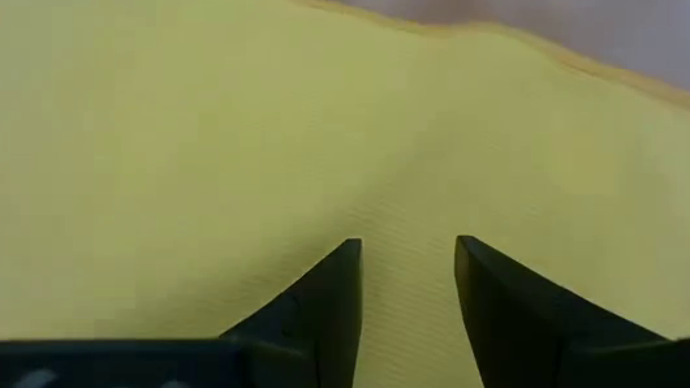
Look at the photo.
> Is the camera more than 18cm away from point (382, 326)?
no
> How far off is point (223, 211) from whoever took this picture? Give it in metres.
0.137m
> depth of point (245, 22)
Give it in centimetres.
15.6cm
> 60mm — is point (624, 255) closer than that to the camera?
no
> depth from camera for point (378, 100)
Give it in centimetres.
14.8cm
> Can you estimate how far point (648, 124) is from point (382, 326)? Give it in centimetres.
12.2cm
